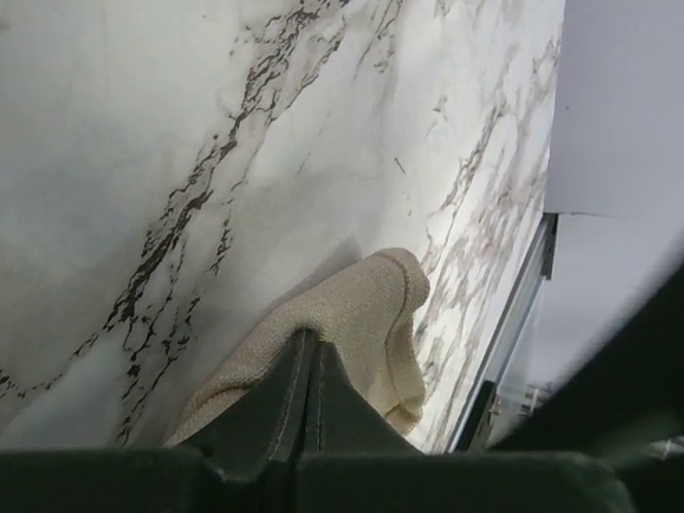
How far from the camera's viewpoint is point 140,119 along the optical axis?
0.094m

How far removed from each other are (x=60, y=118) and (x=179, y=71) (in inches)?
1.01

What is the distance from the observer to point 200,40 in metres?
0.102

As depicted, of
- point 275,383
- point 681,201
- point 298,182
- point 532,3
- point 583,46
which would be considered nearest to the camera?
point 275,383

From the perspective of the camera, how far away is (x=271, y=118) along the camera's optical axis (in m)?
0.126

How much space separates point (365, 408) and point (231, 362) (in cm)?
4.7

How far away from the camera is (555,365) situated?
710mm

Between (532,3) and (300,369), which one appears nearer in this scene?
(300,369)

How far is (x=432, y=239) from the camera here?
0.250 m

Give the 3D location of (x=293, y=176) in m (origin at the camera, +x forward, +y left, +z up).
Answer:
(0.139, 0.012, 0.020)

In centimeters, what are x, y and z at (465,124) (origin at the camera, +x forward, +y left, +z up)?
(25.6, -5.7, 6.1)

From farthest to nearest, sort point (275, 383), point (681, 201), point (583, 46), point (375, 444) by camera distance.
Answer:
point (681, 201) > point (583, 46) > point (275, 383) > point (375, 444)

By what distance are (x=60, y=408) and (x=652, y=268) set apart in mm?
591

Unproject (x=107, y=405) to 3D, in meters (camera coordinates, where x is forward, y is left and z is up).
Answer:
(0.099, 0.044, -0.028)

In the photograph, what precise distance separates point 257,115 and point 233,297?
42 millimetres

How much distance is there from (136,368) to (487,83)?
0.230 m

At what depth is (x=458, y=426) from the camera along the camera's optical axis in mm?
408

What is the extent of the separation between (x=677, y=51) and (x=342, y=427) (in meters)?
0.452

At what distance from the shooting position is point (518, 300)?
1.703 feet

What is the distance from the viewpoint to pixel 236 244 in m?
0.124

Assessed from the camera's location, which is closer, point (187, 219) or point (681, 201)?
point (187, 219)

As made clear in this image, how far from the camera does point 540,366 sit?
72.4cm

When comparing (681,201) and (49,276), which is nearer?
(49,276)
